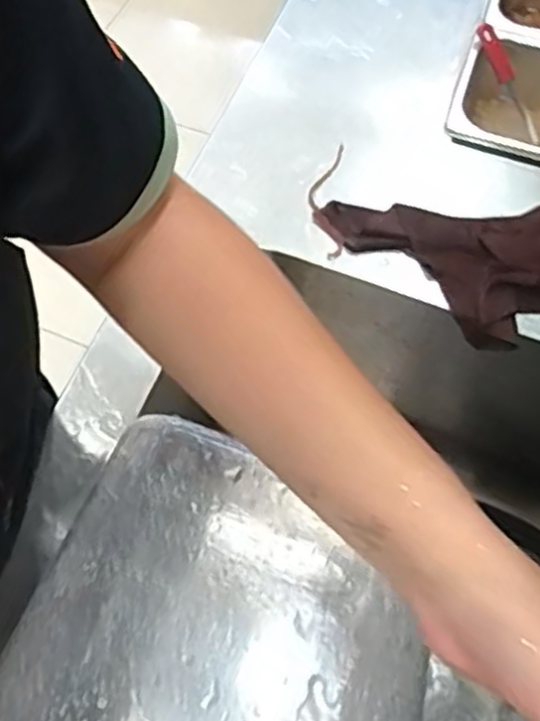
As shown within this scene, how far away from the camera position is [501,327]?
23.31 inches

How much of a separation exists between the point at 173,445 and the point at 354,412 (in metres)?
0.144

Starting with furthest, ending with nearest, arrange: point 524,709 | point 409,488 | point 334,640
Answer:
point 334,640 > point 409,488 > point 524,709

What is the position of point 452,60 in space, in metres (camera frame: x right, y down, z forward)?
(0.187, -0.306, 0.703)

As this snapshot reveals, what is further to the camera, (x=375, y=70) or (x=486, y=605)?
(x=375, y=70)

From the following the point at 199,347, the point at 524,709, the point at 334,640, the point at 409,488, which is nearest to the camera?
the point at 524,709

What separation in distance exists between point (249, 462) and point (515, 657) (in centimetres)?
18.2

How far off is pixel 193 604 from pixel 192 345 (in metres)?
0.134

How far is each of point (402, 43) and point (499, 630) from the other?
0.598 m

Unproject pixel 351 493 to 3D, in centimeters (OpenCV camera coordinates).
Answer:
(3.4, 5.2, 33.7)

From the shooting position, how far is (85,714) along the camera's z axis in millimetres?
381

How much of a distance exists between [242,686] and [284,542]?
2.69 inches

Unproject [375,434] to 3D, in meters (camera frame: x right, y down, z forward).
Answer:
(0.045, 0.028, 0.336)

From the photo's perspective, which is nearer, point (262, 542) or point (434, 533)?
point (434, 533)

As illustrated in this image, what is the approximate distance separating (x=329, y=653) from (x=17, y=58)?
31.6 cm

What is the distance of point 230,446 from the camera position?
45.1 cm

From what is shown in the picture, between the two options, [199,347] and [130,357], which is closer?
[199,347]

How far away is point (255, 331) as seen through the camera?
1.149ft

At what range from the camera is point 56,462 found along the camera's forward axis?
21.28 inches

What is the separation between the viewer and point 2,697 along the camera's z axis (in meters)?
0.387

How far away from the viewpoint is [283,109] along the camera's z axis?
774 mm

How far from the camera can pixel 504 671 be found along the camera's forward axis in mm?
304

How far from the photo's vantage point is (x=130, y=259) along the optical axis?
364mm
